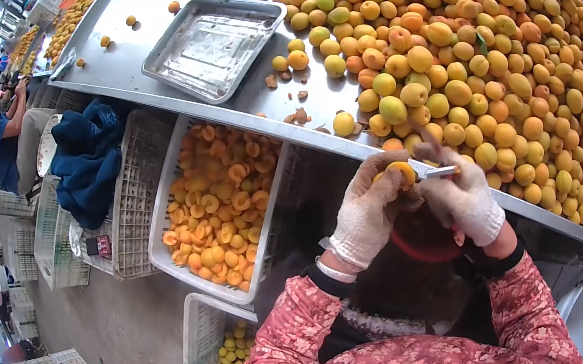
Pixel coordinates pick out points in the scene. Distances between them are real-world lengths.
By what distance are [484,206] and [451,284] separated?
604 mm

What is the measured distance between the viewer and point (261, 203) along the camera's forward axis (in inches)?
24.87

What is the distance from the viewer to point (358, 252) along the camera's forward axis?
0.948 ft

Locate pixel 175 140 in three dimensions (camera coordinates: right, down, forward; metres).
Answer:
(-0.335, -0.117, 0.676)

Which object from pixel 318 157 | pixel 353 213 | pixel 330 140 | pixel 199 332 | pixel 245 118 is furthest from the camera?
pixel 318 157

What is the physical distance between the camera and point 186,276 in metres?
0.612

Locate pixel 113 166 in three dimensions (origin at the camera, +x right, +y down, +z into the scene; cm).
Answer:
(-49.0, -4.3, 58.0)

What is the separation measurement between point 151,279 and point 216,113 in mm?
869

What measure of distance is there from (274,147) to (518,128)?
56.8cm

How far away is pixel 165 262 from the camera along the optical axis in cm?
64.7

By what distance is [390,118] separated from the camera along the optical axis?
36.6cm

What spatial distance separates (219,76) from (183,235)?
1.375 ft

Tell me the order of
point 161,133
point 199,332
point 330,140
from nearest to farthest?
point 330,140 < point 199,332 < point 161,133

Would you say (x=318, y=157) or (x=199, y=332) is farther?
(x=318, y=157)

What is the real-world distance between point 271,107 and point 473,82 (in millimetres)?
379

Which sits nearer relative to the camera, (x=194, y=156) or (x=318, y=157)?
(x=194, y=156)

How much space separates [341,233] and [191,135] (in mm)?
596

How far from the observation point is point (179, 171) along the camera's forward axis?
0.695 meters

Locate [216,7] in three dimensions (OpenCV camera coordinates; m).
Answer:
(-0.202, -0.445, 0.526)

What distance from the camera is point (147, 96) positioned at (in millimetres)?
511

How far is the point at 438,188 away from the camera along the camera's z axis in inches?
9.75

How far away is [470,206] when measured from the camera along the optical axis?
22.5 centimetres

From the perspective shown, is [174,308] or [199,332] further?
[174,308]
